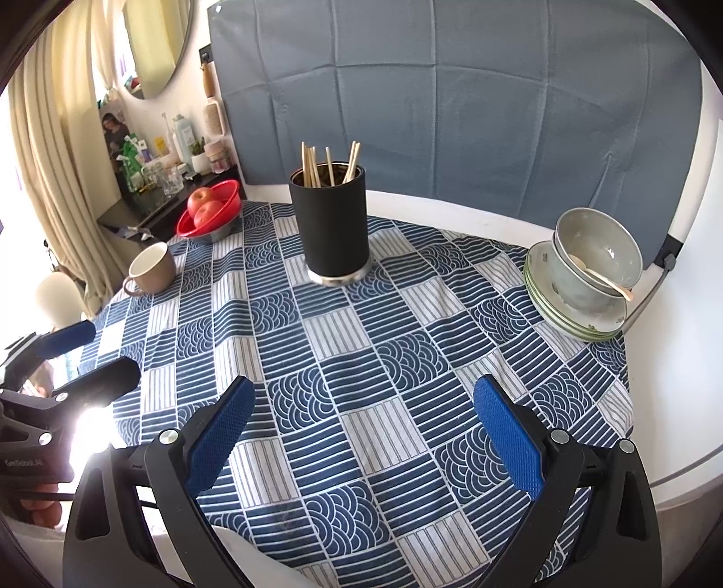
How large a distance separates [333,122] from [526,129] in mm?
411

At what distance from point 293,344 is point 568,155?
1.961ft

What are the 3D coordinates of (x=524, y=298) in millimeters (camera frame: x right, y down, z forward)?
(261, -4, 389)

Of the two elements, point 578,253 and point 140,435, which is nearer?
point 140,435

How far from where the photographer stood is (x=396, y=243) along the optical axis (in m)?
0.501

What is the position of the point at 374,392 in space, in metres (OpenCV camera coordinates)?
(0.016, 0.107, 0.316)

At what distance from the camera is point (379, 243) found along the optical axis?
501 mm

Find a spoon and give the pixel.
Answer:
(603, 276)

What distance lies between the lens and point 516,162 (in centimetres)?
43.8

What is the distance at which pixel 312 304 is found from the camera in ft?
1.356

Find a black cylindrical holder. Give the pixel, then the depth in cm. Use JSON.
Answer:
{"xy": [333, 225], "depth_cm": 36.6}

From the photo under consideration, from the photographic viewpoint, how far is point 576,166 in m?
0.374

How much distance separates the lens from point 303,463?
26.0 centimetres

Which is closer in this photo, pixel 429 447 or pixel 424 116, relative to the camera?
pixel 429 447

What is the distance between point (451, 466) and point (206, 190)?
69.2 cm

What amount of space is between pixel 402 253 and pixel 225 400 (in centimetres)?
42.6

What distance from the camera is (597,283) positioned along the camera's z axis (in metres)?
0.258

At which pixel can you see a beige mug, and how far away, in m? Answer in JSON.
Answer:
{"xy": [152, 269], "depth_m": 0.412}

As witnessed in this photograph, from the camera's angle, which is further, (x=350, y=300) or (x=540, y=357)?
(x=350, y=300)

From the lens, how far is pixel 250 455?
26.5 cm
